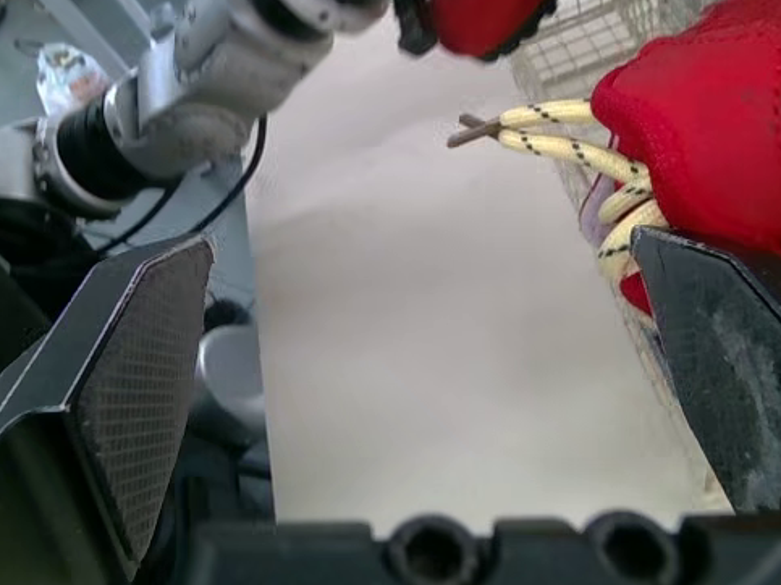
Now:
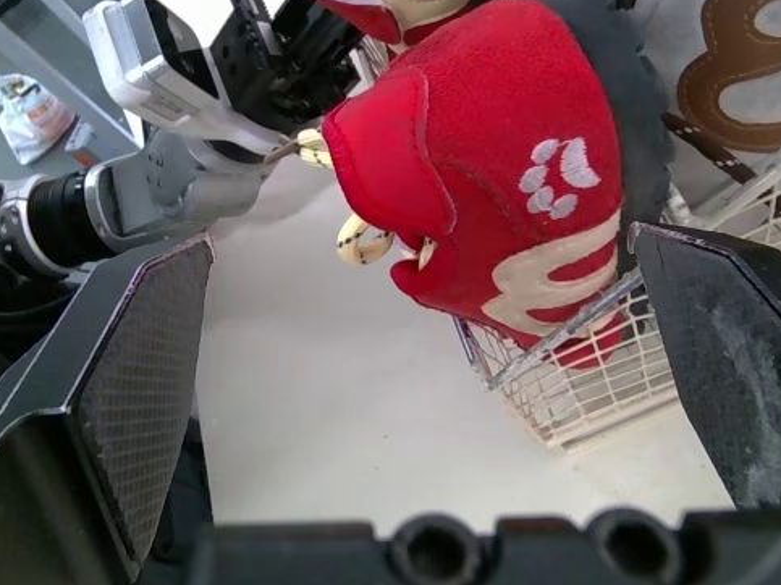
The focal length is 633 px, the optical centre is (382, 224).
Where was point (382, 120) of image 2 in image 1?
[725, 88]
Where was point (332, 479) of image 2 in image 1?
hidden
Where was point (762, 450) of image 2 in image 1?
on the gripper
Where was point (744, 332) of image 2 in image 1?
on the gripper
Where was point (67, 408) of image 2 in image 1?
on the gripper
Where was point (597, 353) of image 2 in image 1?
out of view
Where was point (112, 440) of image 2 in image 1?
on the gripper
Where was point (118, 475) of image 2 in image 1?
on the gripper
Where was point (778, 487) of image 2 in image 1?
on the gripper
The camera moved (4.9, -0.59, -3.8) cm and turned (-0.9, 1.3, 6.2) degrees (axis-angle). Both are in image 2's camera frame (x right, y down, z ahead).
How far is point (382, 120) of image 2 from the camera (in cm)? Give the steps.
Match in image 1: (725, 88)
Lens distortion: small
With the camera's turn undone = (725, 88) rotated by (0.9, -1.3, -6.2) degrees = (691, 44)
Disparity in x = 691 - 382 = 309 px
Pixels from centre = 691 - 382 = 309 px
Depth = (focal length · move right - pixels from centre · move ahead) / disparity = (633 · 4.9 - 309 · (-3.8)) / 309 = (3101.7 - (-1174.2)) / 309 = 4275.9 / 309 = 13.8 cm
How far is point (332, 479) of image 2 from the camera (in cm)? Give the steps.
Match in image 1: hidden, so can't triangulate
Estimated depth ≈ 30.2 cm
